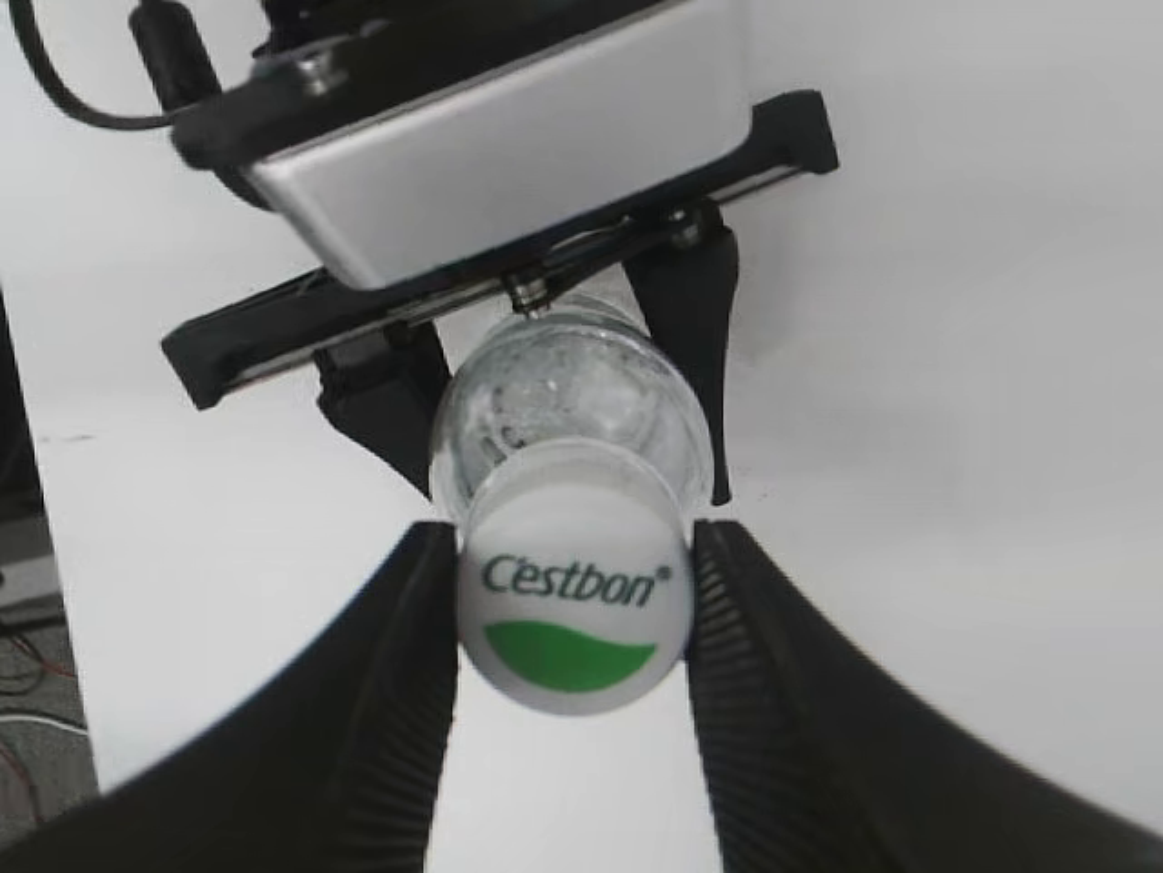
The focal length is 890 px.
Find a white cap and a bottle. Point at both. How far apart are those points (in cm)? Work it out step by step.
White cap: pixel (575, 586), depth ≈ 11.0 cm
Bottle: pixel (571, 450), depth ≈ 12.3 cm
Offset across the image ≈ 1.6 cm
Depth offset = 12.3 − 11.0 = 1.3 cm
Total distance = √(offset across the image² + depth offset²) = √(1.6² + 1.3²) = 2.1 cm
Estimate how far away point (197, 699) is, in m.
0.305
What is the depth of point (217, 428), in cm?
29.1
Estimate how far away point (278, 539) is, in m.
0.297
